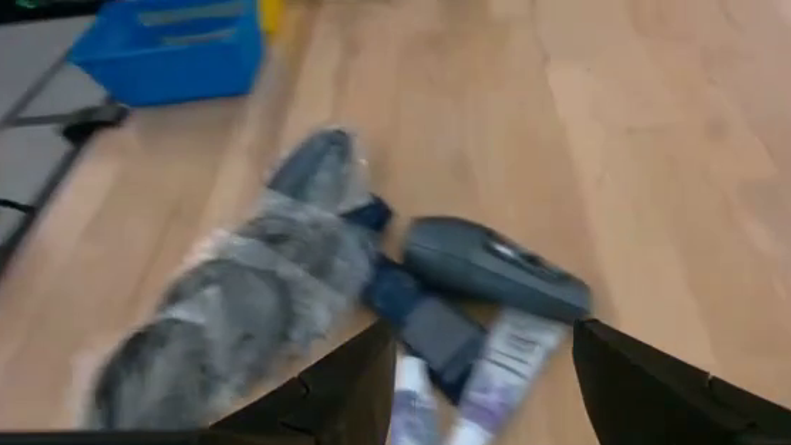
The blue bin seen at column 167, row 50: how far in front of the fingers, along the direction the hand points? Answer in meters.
0.333
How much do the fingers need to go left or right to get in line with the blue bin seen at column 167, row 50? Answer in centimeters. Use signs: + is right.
-24.5
